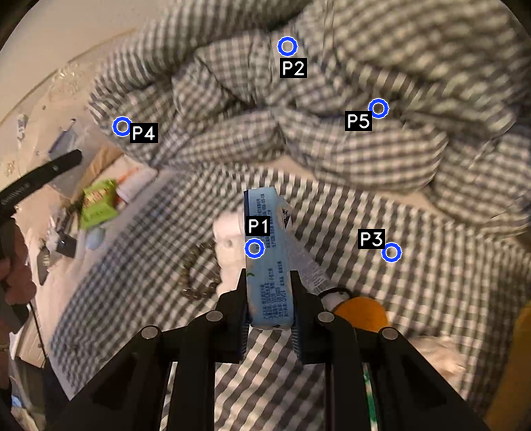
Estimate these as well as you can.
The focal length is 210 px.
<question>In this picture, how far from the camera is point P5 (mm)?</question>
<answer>224</answer>
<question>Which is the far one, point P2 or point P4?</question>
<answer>point P4</answer>
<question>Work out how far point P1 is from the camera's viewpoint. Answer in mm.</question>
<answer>101</answer>
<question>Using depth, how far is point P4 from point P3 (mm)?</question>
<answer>478</answer>
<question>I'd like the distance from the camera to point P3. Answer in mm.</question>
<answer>222</answer>
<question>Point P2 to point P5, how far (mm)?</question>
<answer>163</answer>
